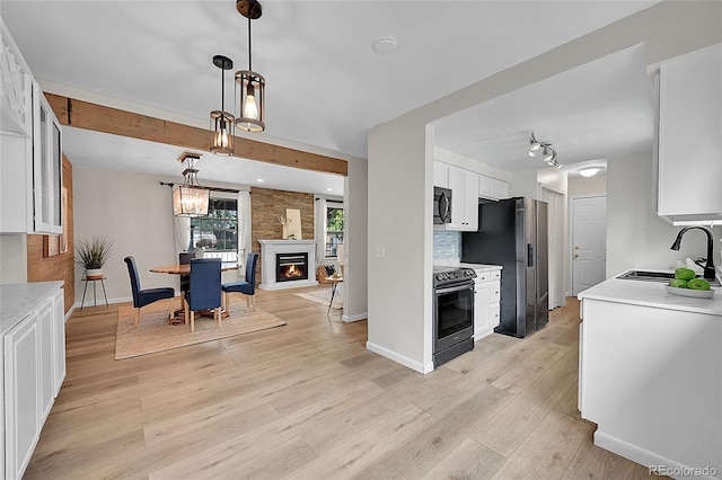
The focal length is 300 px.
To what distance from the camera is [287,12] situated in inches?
64.4

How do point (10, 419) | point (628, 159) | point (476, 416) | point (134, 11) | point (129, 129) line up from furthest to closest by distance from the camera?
point (628, 159), point (129, 129), point (476, 416), point (134, 11), point (10, 419)

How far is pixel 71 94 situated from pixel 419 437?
3.72 m

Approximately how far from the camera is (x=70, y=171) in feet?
16.1

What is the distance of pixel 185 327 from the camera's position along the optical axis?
4.11 m

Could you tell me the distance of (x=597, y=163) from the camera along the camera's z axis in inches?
171

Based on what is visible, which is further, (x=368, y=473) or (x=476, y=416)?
(x=476, y=416)

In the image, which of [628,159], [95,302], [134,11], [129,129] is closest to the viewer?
[134,11]

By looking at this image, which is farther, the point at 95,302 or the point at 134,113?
the point at 95,302

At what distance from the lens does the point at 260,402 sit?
7.52 feet

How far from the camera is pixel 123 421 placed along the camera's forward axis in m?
2.05

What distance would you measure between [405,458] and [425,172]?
2.16 meters

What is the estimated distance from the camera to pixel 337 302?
5.64m

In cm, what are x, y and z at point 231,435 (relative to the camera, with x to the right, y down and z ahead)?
(-82, 124, 192)

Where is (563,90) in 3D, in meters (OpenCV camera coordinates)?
(1.43, -1.05, 2.13)

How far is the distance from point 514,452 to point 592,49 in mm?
2392

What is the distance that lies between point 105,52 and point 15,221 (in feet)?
4.00

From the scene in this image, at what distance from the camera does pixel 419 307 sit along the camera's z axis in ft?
9.27

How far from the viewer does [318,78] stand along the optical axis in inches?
91.7

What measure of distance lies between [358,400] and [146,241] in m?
5.59

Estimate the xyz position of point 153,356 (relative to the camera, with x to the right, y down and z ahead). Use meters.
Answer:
(-2.15, 1.21, 3.14)

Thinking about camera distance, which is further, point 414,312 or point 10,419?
point 414,312

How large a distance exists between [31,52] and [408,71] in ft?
8.39
